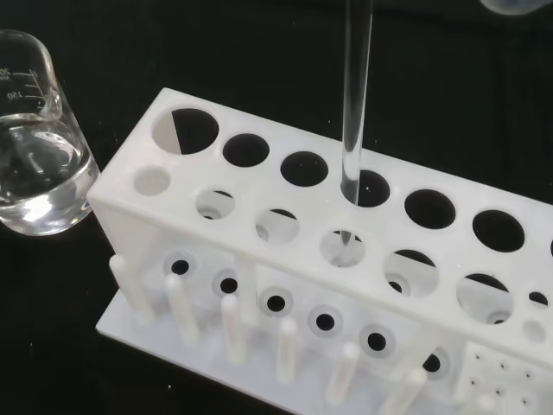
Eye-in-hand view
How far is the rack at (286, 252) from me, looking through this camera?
211 mm
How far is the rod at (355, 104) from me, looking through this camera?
177 mm
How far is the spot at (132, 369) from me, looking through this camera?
272 mm
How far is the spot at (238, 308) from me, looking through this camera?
221 mm
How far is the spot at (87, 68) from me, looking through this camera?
393 mm
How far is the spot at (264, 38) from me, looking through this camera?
412 mm
